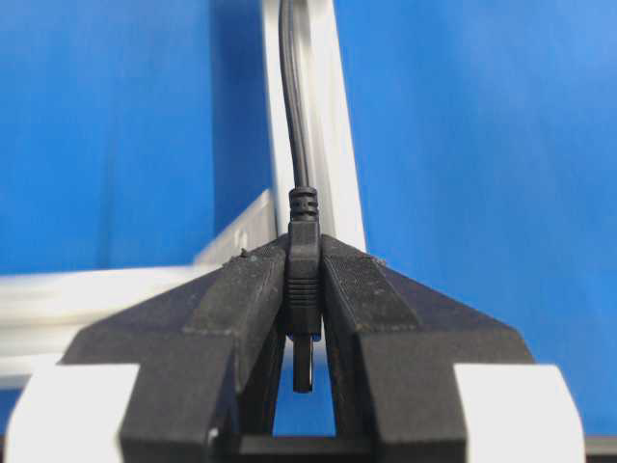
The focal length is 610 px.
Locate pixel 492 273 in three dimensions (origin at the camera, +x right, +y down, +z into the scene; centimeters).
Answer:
(7.4, 1.8, 23.5)

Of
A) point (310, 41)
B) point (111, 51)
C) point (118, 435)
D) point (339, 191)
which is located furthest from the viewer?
point (111, 51)

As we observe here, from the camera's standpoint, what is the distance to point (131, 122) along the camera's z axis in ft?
0.825

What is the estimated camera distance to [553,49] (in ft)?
0.937

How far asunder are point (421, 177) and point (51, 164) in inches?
5.82

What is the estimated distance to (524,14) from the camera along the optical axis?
0.965ft

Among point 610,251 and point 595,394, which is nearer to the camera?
point 595,394

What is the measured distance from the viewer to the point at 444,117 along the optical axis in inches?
10.39

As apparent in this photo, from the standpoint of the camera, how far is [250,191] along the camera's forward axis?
0.793 ft

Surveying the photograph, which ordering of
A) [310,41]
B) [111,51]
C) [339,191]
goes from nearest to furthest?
[339,191] < [310,41] < [111,51]

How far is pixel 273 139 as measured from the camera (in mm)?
225

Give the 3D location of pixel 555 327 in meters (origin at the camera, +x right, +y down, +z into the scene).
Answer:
(0.096, 0.037, 0.228)

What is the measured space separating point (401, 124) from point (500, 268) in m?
0.073

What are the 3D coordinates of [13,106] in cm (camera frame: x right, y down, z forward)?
(-11.6, -5.0, 25.1)

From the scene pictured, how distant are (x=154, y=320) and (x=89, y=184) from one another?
0.563 feet

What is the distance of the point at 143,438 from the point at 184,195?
0.184 meters

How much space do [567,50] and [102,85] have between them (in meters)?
0.211

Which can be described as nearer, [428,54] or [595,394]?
[595,394]

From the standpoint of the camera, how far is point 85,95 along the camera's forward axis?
0.837 feet

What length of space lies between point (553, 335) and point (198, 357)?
0.189 meters

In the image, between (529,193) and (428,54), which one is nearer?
(529,193)

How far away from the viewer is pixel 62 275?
0.216 m

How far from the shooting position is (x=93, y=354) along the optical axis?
2.85 inches
